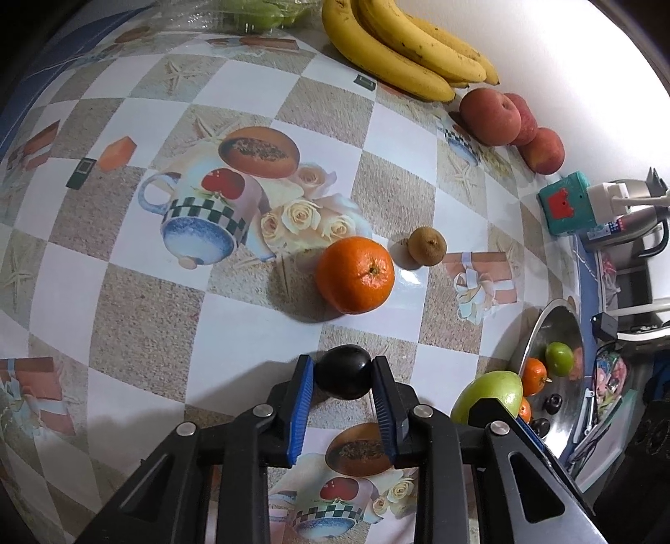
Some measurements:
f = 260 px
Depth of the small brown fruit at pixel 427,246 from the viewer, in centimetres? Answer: 14.8cm.
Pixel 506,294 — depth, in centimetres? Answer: 20.4cm.
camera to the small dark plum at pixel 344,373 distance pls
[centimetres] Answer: 11.4cm.
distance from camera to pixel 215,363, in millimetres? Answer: 119mm.
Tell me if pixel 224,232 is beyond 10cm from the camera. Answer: Yes.
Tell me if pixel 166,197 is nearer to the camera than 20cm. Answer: Yes.
